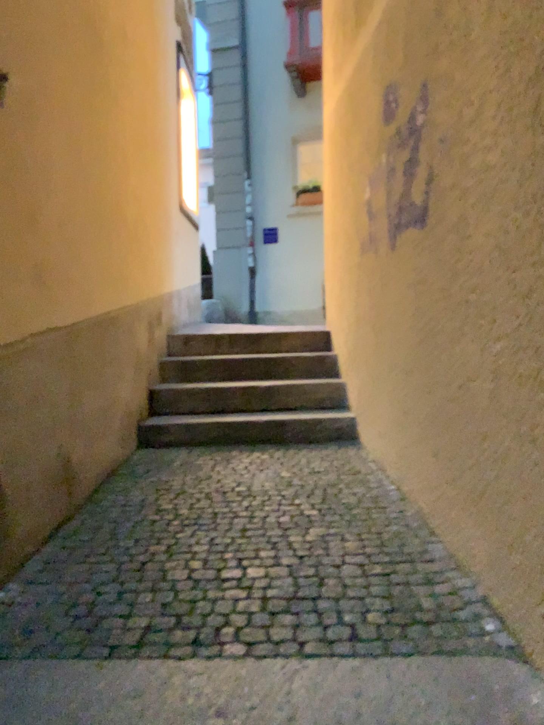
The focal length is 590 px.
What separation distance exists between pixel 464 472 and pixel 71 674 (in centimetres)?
111

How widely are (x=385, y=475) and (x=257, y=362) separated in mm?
1761

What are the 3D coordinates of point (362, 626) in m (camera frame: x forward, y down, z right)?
(1.56, 0.71, 0.24)

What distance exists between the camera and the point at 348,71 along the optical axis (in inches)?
127

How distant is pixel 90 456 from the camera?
109 inches

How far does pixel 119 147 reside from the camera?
3379 mm

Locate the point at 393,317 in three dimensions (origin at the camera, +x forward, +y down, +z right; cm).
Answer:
(238, -15, 49)

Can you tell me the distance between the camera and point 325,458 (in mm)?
3197

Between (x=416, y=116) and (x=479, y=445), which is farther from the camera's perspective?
(x=416, y=116)

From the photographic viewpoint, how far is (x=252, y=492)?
267 centimetres

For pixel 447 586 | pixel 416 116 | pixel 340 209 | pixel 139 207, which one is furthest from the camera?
pixel 139 207

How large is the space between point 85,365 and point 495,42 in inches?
83.2

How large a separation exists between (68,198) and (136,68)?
1745 millimetres

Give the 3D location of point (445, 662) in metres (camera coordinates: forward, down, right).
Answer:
(1.39, 0.72, 0.41)

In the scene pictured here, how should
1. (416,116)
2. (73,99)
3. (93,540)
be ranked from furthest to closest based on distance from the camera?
(73,99) → (93,540) → (416,116)

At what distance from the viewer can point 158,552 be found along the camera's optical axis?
203cm

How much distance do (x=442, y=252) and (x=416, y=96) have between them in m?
0.59

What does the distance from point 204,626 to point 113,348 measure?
2.00m

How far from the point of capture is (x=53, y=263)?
233 cm

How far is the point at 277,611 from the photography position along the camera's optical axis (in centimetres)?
163

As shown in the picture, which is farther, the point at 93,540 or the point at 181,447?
the point at 181,447

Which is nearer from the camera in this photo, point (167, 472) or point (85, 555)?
point (85, 555)

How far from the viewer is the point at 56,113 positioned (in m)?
2.34
